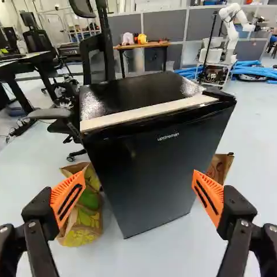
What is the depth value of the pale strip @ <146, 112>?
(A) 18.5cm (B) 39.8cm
(B) 39.8cm
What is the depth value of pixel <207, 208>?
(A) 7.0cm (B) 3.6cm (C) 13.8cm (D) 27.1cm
(C) 13.8cm
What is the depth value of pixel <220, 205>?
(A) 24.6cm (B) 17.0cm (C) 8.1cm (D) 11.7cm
(D) 11.7cm
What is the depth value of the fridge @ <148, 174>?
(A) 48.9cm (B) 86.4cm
(A) 48.9cm
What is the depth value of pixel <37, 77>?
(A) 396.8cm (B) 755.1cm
(A) 396.8cm
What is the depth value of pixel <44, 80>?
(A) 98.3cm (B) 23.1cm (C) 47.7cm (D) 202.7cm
(D) 202.7cm
